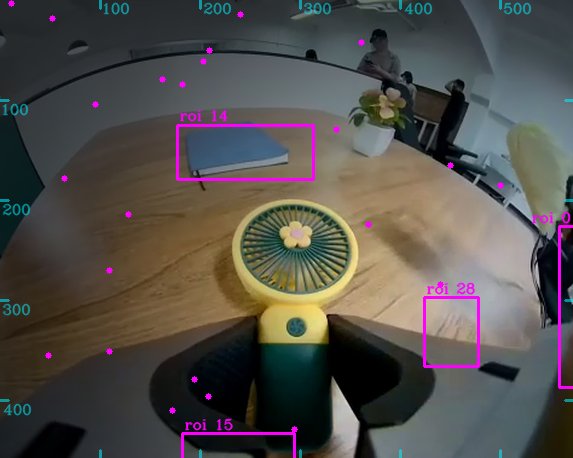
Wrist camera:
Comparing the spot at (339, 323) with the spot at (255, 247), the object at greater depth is the spot at (255, 247).
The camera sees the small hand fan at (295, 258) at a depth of 0.108 meters.
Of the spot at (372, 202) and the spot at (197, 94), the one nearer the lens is the spot at (372, 202).
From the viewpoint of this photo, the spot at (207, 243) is 0.155 meters away.
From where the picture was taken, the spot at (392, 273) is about 0.149 meters away.
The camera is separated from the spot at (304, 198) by 0.218 meters.
